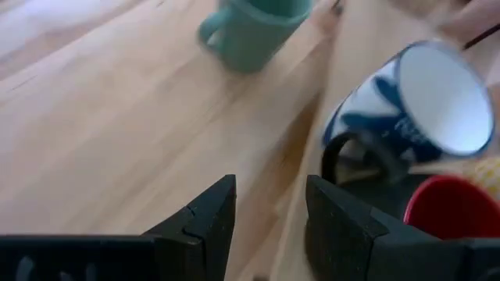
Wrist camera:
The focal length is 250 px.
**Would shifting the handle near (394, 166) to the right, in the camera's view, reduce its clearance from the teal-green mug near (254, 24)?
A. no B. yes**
A

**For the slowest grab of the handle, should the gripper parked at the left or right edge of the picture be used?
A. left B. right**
A

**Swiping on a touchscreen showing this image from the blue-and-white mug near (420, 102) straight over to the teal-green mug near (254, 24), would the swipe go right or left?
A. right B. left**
B

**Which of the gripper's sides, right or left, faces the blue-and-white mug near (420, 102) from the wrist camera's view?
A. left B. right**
B

